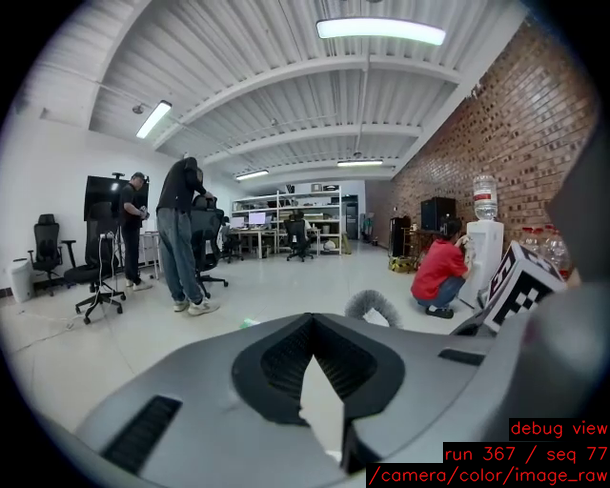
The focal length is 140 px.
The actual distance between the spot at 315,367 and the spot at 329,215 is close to 4.2 meters.
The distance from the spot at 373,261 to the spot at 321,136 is 3.2 meters.
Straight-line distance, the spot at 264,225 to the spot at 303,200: 1.7 meters.
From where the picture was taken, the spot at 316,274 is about 2.5 meters away.
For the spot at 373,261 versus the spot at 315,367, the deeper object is the spot at 373,261.
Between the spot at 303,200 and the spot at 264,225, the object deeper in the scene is the spot at 303,200.
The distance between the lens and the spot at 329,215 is 4.6 meters.
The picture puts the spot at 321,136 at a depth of 2.8 meters.
